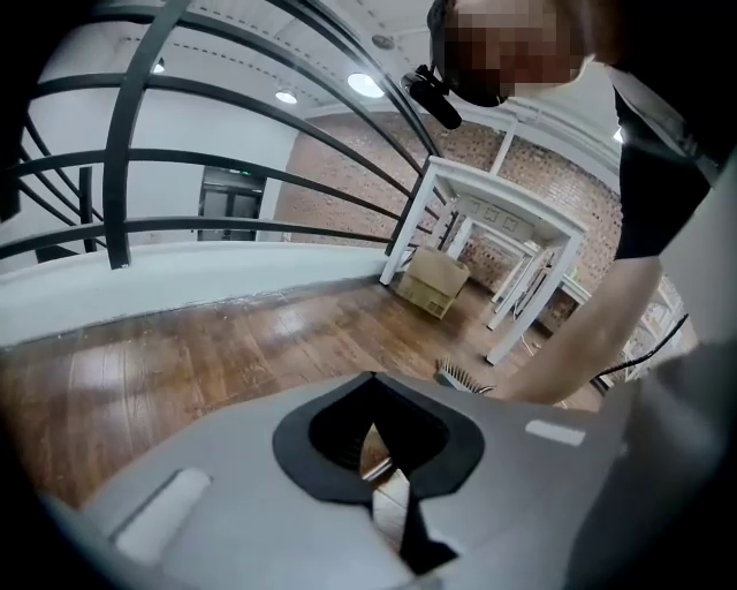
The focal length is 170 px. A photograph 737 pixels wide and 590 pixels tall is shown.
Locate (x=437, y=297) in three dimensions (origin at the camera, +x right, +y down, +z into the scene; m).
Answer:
(0.347, 0.045, 0.869)

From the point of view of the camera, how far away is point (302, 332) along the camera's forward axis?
46.9 centimetres

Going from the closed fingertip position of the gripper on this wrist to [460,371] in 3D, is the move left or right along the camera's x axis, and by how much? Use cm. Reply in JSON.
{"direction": "right", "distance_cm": 32.7}

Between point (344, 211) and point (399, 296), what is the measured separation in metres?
2.95

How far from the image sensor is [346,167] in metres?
3.12

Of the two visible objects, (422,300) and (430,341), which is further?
(422,300)

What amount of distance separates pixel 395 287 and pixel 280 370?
81.0 centimetres

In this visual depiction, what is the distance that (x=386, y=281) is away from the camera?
100.2 centimetres

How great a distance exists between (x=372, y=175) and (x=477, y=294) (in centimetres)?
263.0

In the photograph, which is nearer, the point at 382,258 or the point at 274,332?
the point at 274,332

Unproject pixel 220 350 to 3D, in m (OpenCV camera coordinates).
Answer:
(-0.335, 0.139, 0.307)

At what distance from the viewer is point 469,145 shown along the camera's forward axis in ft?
6.07

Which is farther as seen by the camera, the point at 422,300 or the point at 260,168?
the point at 422,300

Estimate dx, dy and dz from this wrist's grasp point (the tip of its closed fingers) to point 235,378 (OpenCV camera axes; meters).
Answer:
(-0.280, 0.127, 0.167)

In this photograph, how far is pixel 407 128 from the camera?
228.3 centimetres

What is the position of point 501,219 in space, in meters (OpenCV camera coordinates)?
(0.779, -0.414, 0.848)

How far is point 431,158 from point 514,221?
604 mm

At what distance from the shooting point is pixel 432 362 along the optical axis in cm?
56.5

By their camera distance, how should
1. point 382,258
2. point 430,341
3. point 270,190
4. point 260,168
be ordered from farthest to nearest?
point 270,190 → point 382,258 → point 430,341 → point 260,168

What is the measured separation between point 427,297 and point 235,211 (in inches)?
236.14

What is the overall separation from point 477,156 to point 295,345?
9.730ft

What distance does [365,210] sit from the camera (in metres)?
3.03

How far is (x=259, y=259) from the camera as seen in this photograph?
513mm

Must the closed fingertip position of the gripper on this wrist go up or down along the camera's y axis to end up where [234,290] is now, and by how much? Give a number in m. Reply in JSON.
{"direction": "up", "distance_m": 0.048}

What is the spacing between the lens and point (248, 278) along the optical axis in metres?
0.49

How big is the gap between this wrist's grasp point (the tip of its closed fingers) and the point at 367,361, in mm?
388

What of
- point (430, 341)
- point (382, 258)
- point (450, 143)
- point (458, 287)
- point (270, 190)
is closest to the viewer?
point (430, 341)
